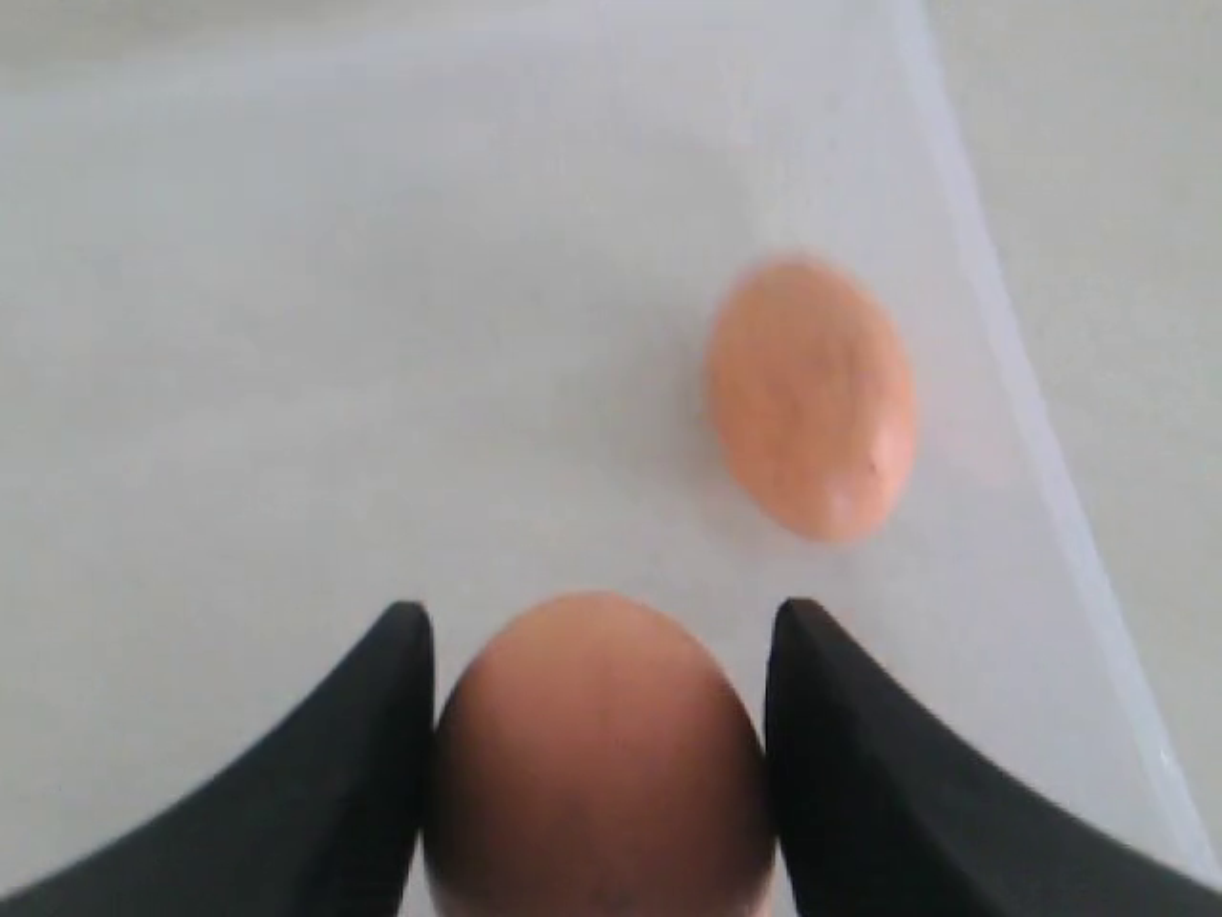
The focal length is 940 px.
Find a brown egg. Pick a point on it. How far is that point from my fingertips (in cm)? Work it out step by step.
Where the fingertips would meet: at (604, 670), depth ≈ 12.0 cm
Brown egg: at (600, 788), depth ≈ 9.6 cm
Forward = object depth − fingertip depth = 9.6 − 12.0 = -2.4 cm
Right of the fingertips ≈ 0.0 cm
Down from the fingertips ≈ 0.5 cm
Straight-line distance = √(forward² + right² + down²) = √((-2.4)² + 0.0² + 0.5²) = 2.5 cm
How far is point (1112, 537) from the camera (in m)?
0.236
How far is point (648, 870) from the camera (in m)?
0.094
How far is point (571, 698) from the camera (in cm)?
10.1
